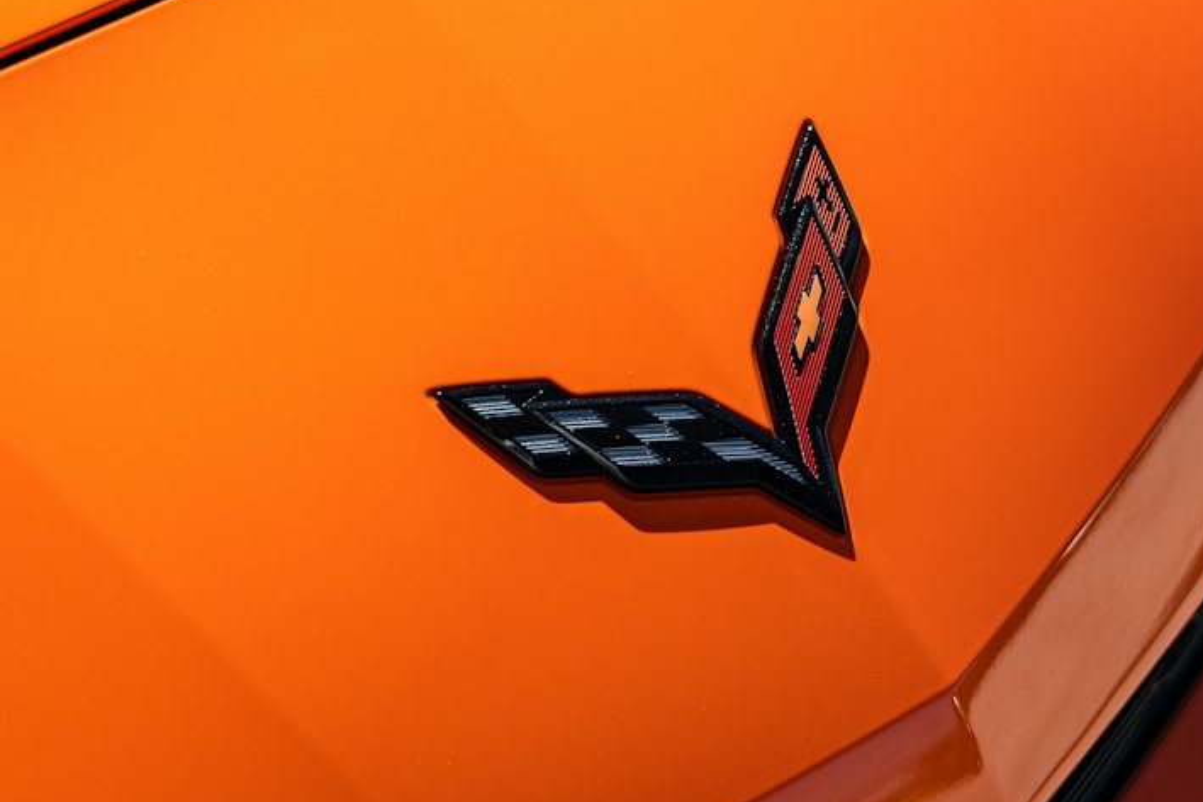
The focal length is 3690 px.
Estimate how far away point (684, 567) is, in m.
1.160
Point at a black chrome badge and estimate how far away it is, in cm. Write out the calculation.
Position in the image: (696, 421)
Endpoints: (538, 477), (852, 299)
Span in pixels = √((852 - 538)² + (477 - 299)²) = 361 px
True span ≈ 11.5 cm
Distance from the camera = focal length × true span / span in pixels = 3690 × 11.5 / 361 = 117.5 cm
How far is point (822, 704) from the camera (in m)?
1.159
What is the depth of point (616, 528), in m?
1.157
